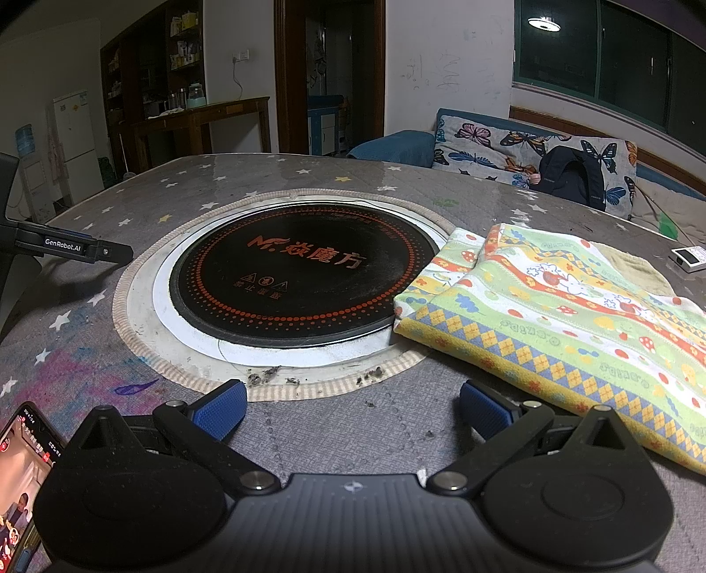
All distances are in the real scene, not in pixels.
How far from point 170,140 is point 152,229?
3.349m

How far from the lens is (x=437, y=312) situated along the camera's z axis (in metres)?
0.159

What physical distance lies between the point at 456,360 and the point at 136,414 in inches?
6.51

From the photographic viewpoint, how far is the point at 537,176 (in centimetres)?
115.7

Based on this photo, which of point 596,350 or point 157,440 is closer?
point 157,440

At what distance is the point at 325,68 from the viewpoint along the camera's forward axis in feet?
10.129

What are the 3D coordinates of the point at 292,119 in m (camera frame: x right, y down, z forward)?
(-0.445, -1.349, 2.066)

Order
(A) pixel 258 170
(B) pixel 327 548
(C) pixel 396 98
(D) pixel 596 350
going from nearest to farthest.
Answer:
(B) pixel 327 548 → (D) pixel 596 350 → (A) pixel 258 170 → (C) pixel 396 98

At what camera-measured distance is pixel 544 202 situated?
0.381m

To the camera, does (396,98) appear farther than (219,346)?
Yes

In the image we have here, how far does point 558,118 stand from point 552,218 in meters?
1.583

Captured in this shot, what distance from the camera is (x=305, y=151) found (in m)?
2.324

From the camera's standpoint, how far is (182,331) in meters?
0.183

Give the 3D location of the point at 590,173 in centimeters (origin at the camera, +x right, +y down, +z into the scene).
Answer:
(93.6, -52.8, 97.7)

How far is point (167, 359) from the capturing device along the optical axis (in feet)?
0.529

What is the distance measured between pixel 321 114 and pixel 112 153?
2.660 m

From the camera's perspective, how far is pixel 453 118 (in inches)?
56.20

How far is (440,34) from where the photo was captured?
129.2cm

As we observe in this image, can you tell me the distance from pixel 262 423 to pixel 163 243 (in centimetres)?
23.6

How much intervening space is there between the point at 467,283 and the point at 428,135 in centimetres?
158.2

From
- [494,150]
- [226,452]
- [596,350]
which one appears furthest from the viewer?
[494,150]

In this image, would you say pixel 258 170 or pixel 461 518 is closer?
pixel 461 518

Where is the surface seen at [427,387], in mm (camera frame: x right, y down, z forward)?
(35, 38, 150)
